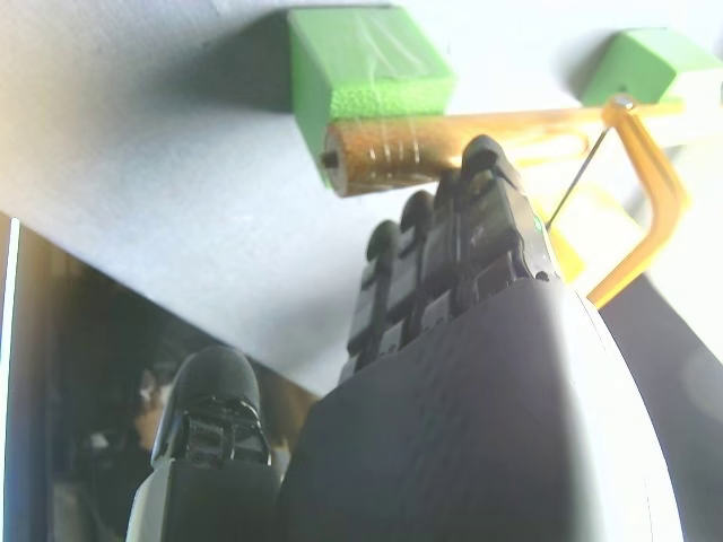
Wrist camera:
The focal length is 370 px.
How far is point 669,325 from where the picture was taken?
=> The camera is 49.2 cm from point 669,325.
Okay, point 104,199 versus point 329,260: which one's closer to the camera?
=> Point 104,199 is in front.
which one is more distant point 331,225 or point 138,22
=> Point 331,225 is further.
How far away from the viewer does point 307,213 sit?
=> Maybe 28.7 cm.
